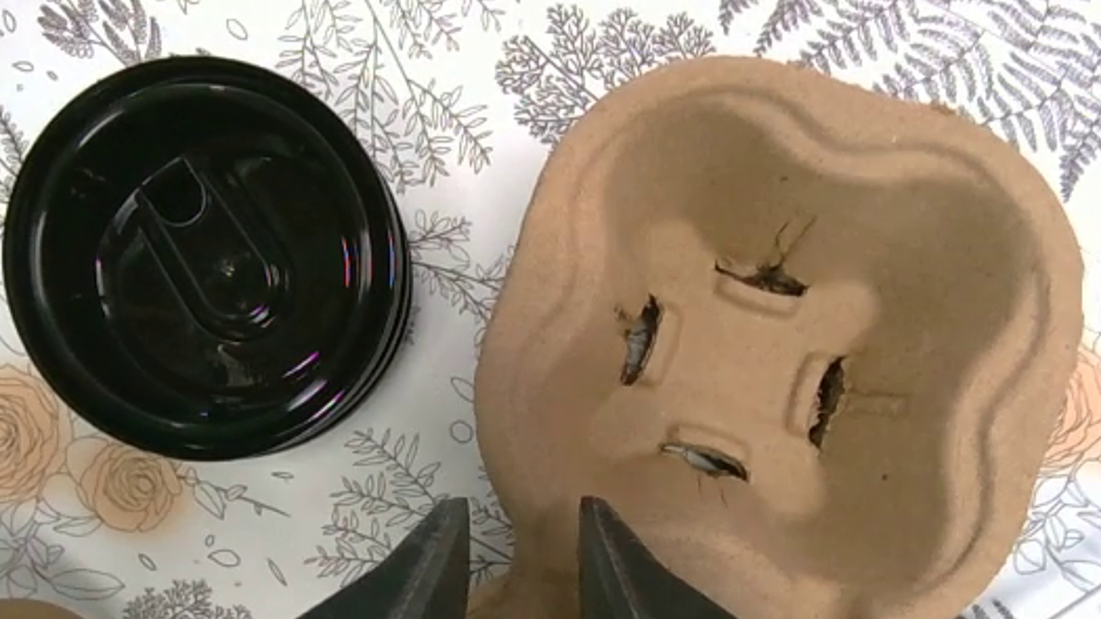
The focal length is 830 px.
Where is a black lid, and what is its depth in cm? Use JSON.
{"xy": [208, 267], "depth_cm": 19.9}
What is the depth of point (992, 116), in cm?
22.5
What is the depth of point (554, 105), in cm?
22.9
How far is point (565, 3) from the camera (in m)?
0.23
